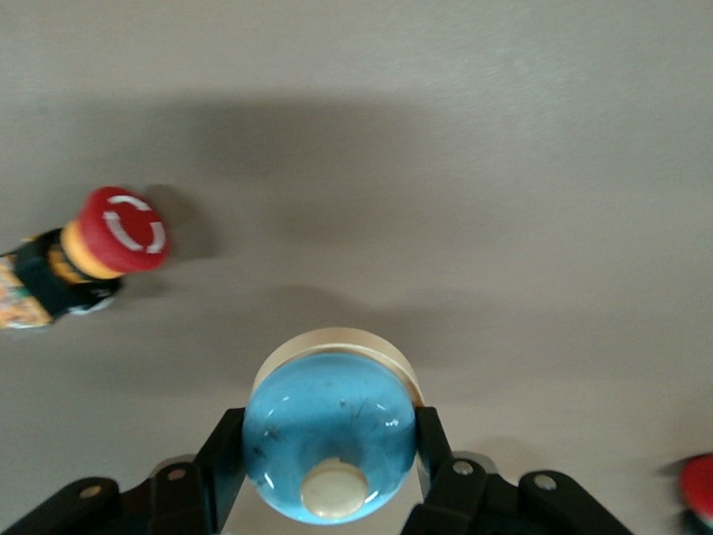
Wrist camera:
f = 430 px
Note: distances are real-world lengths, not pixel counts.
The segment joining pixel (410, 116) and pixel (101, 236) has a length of 13 centimetres.
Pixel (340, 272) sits 20 centimetres from the camera.
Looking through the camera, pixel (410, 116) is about 18 centimetres away.
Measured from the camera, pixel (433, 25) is 16 centimetres away.
